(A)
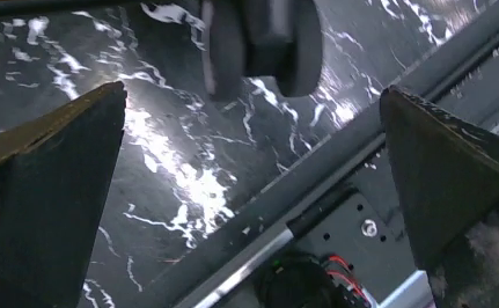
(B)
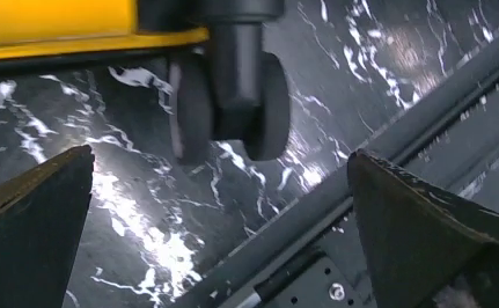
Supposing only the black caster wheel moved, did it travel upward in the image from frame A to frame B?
No

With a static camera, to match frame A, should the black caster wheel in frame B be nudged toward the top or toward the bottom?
Toward the top

